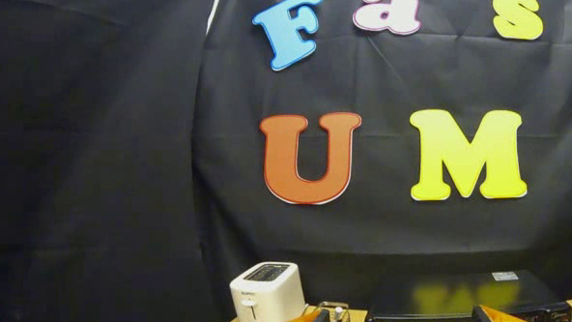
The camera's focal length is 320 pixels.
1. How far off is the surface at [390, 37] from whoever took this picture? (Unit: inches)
32.4 in, roughly.
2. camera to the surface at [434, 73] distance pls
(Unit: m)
It's about 0.767 m away.
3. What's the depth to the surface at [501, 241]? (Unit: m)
It's roughly 0.626 m from the lens.
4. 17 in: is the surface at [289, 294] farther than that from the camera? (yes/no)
yes
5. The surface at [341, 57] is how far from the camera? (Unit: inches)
Looks like 34.4 in.
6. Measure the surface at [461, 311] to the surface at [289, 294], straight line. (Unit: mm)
approx 406 mm
